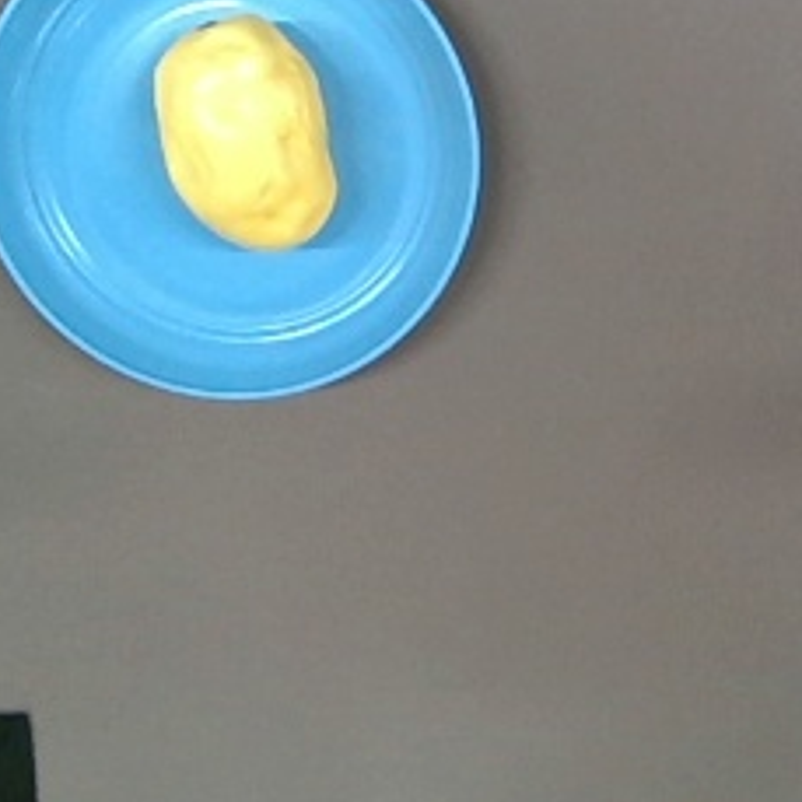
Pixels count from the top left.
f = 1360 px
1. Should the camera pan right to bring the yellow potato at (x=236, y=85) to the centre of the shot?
no
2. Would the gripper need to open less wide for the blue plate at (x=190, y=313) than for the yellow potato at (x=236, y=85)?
no
